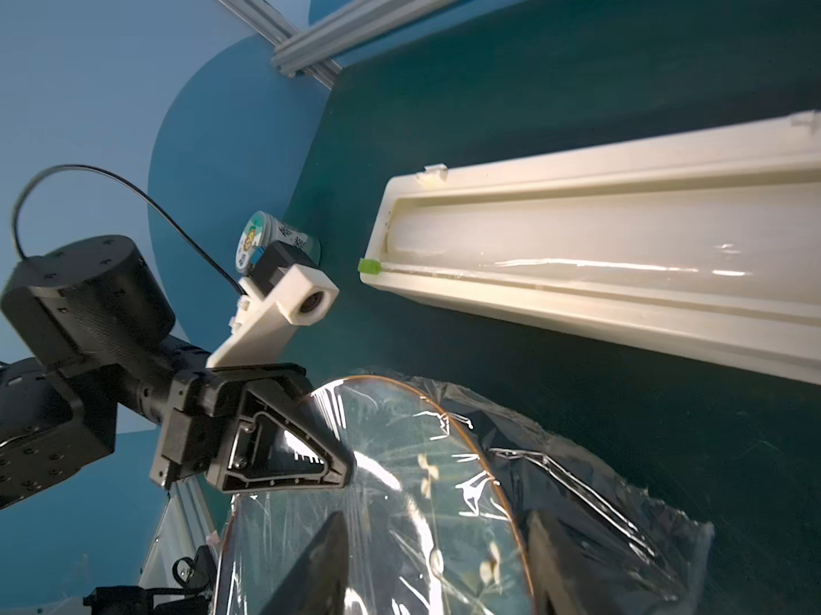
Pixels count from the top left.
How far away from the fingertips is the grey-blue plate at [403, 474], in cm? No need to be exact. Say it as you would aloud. Eight centimetres.
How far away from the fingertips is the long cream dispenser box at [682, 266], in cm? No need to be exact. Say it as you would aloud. Seventeen centimetres.
